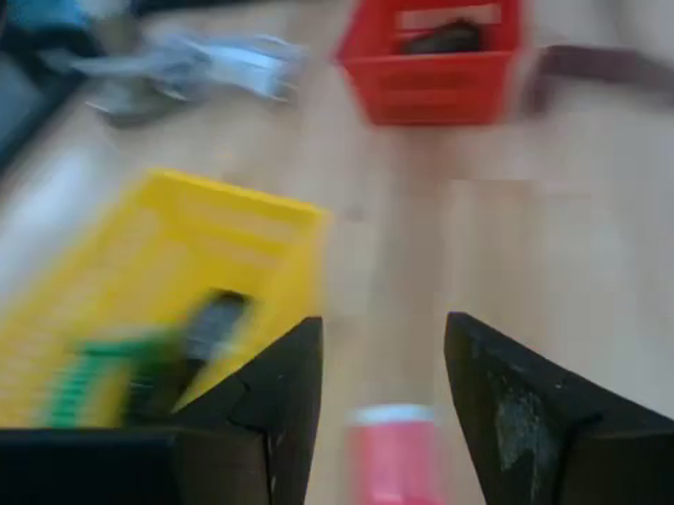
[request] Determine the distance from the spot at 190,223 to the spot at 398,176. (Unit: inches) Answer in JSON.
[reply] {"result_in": 5.0}
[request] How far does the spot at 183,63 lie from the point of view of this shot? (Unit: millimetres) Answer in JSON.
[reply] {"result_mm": 372}
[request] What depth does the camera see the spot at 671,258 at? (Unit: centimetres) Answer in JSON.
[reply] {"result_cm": 21.2}
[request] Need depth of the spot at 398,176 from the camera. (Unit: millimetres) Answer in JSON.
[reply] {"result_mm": 285}
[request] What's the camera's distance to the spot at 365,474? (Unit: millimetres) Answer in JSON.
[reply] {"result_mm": 156}
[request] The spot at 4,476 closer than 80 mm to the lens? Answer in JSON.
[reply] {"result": true}
